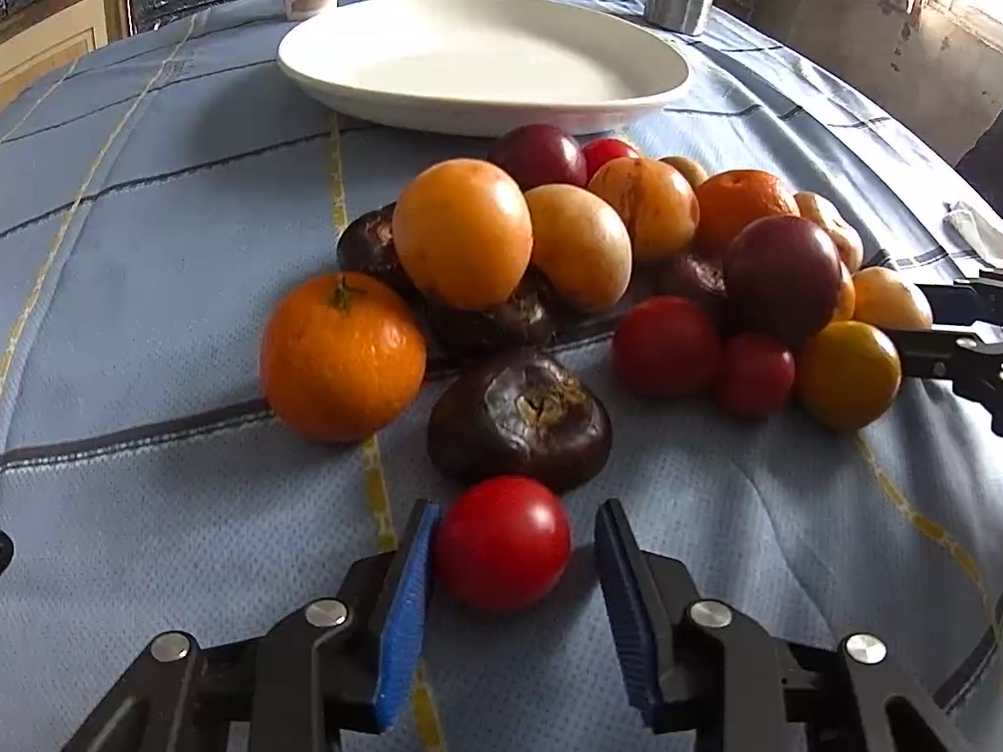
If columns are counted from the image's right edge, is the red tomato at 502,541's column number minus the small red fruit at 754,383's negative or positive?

positive

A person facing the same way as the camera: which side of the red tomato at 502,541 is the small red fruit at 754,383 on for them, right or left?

right

